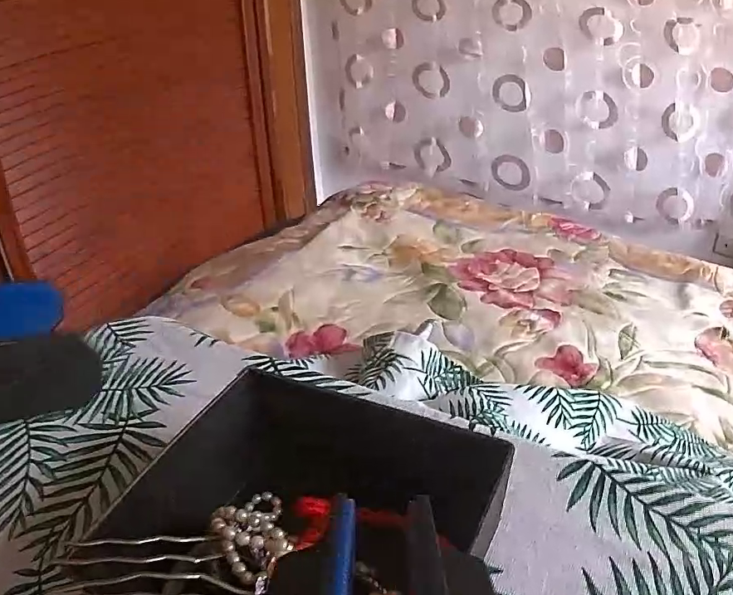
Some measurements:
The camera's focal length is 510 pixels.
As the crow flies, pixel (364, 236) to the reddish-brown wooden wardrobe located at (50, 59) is 0.78m.
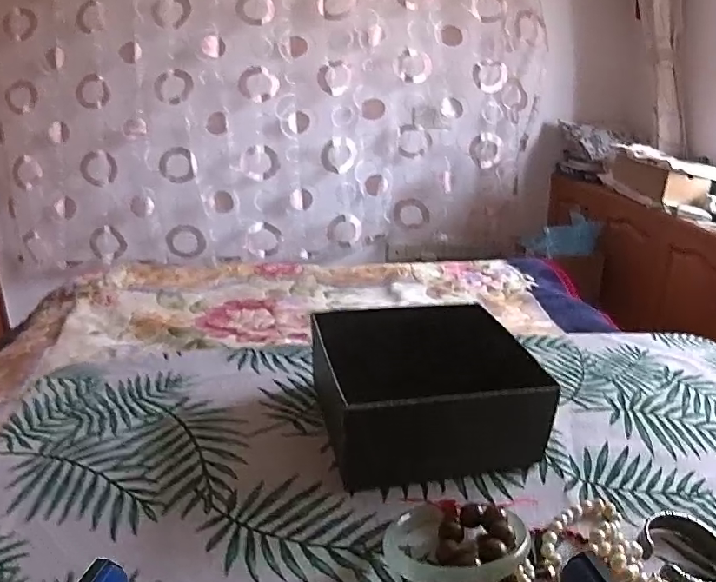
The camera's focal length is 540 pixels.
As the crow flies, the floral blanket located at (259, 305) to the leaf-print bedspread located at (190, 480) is 1.03m.
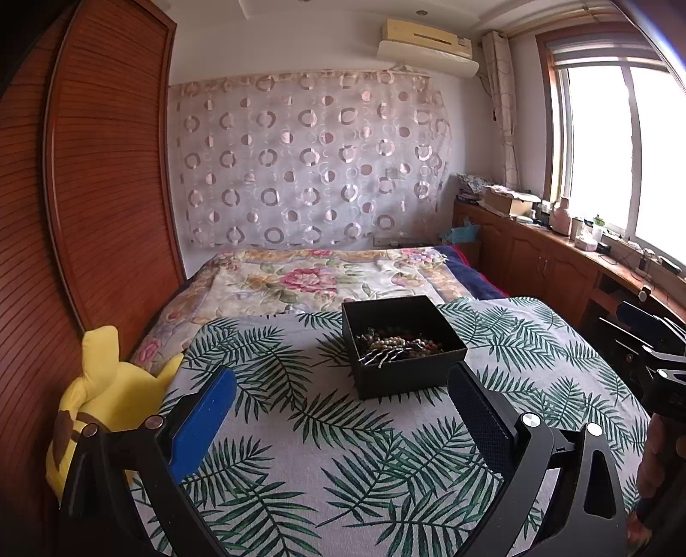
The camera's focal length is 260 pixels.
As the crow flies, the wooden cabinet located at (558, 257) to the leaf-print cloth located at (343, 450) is 1.54m.
